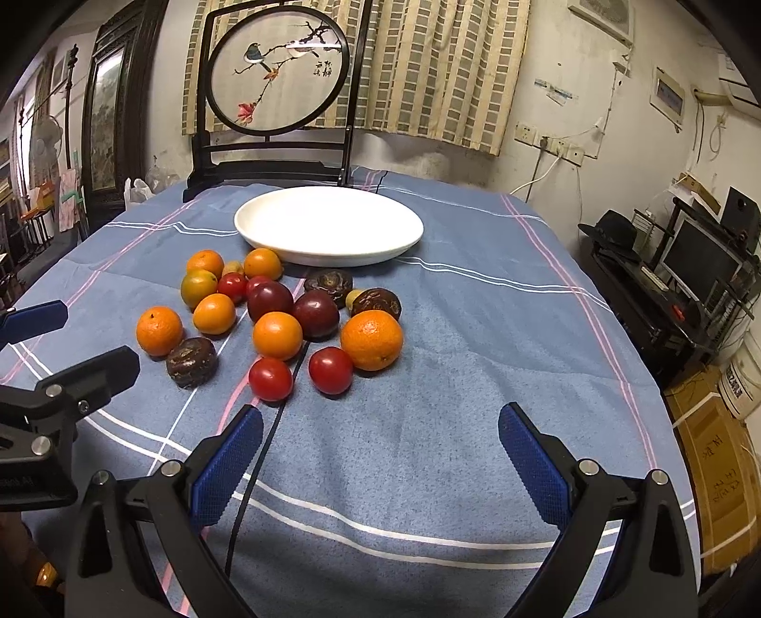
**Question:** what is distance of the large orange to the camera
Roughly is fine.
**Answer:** The depth is 20 centimetres.

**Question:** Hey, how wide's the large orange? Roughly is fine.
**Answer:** Just about 4 centimetres.

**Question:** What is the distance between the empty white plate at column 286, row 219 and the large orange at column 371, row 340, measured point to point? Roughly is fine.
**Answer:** Somewhere around 30 centimetres.

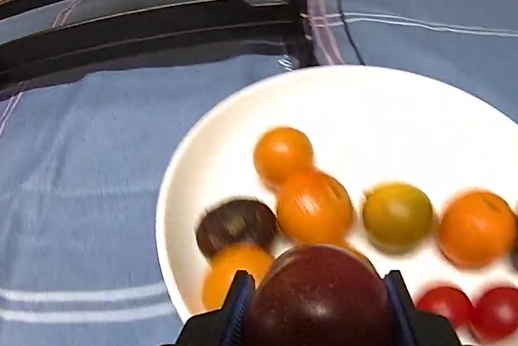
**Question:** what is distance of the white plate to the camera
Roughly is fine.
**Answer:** The depth is 29 centimetres.

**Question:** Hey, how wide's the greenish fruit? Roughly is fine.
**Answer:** Just about 4 centimetres.

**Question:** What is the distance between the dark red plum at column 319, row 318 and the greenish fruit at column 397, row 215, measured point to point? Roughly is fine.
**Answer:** Somewhere around 12 centimetres.

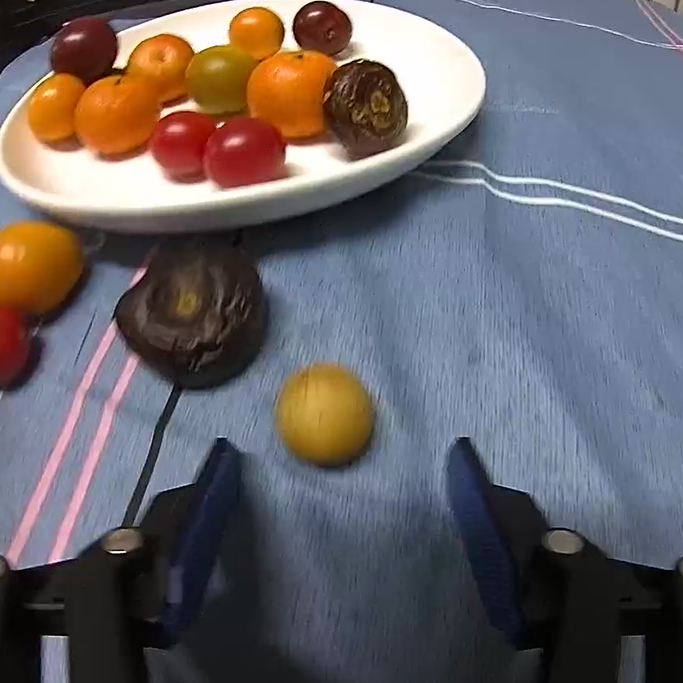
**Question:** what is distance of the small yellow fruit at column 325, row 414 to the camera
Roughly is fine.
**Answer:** The depth is 11 centimetres.

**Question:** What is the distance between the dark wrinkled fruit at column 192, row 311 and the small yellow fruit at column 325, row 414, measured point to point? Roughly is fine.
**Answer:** Somewhere around 5 centimetres.

